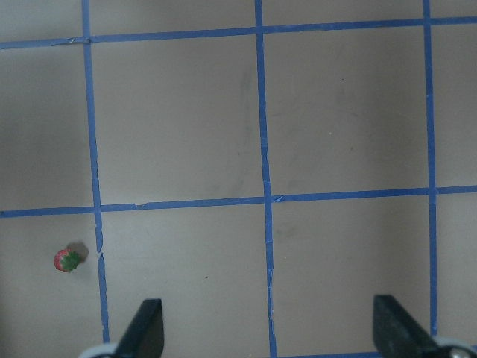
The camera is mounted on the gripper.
The strawberry at (67, 259), relative to the gripper: left side or right side? To line up with the strawberry at (67, 259), the gripper must shift left.
Along the tool's pointing axis, how far past the tip is the strawberry at (67, 259)? Measure in cm. The forward offset of the strawberry at (67, 259) from the gripper's fingertips along the approach axis is 30.0 cm.
